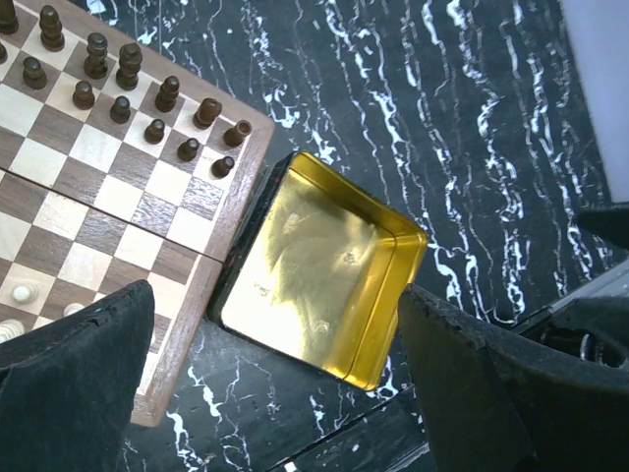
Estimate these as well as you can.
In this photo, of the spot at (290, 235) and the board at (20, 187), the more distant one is the spot at (290, 235).
